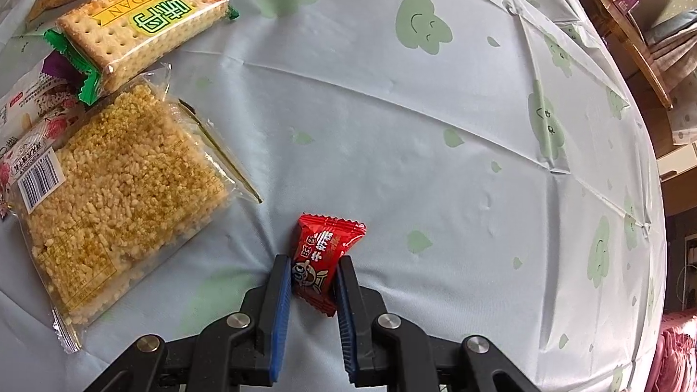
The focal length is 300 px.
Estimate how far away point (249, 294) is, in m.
0.094
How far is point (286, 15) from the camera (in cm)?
16.1
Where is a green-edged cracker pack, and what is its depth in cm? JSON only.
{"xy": [141, 28], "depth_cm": 10.6}
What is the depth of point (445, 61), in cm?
17.1
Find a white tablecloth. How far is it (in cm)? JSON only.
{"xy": [415, 114], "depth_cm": 15.4}
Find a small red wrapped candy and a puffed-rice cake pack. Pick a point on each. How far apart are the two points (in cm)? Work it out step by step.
Small red wrapped candy: at (326, 249), depth ≈ 11.4 cm
Puffed-rice cake pack: at (126, 196), depth ≈ 10.0 cm
Offset across the image ≈ 8.1 cm
Depth offset = 11.4 − 10.0 = 1.4 cm
Distance = √(offset across the image² + depth offset²) = √(8.1² + 1.4²) = 8.2 cm
